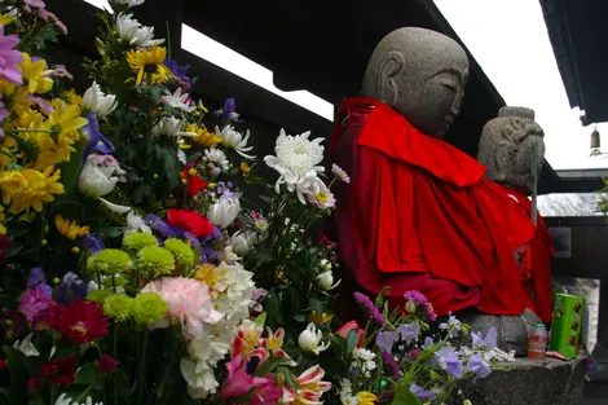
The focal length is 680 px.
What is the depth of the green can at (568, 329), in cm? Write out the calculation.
Edge pixels: (570, 294), (564, 355)
Actual size ≈ 23.8 cm
Size in the image = √((570 - 564)² + (355 - 294)²) = 61 px
Distance from the camera = focal length · actual size / size in the image = 680 · 23.8 / 61 = 265.3 cm
